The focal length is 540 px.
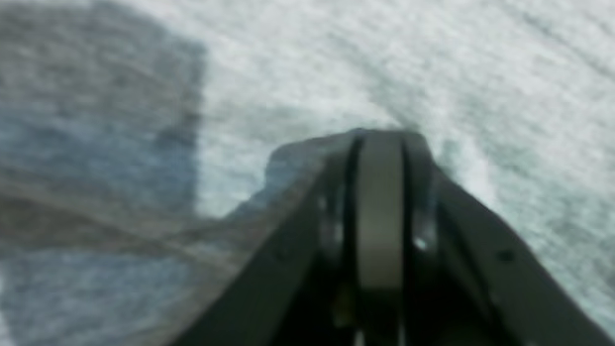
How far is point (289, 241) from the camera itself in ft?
0.287

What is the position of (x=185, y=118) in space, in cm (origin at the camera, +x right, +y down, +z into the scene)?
(-2.1, -1.0, 10.7)

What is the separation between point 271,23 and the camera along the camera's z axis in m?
0.104

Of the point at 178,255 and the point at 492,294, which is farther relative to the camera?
the point at 178,255

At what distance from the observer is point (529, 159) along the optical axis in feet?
0.402

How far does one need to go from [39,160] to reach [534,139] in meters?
0.099

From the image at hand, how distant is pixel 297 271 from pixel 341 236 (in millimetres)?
14

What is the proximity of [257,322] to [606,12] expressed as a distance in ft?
0.334

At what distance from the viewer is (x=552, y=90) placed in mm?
118

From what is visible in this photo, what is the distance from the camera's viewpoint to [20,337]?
11.3cm

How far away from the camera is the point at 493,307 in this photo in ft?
0.221

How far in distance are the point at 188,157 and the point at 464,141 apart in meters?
0.058

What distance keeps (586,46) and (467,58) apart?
3.0 cm

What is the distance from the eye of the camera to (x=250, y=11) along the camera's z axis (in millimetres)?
103

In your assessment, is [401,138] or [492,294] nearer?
[492,294]

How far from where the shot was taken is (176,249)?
11.4 centimetres

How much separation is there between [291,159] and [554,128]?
2.44 inches

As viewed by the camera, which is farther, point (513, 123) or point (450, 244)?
point (513, 123)

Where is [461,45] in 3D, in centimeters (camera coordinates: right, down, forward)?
(3.2, -2.7, 11.2)

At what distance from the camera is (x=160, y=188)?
0.110 meters

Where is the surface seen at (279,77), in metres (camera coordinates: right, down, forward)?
(-0.004, -0.018, 0.108)
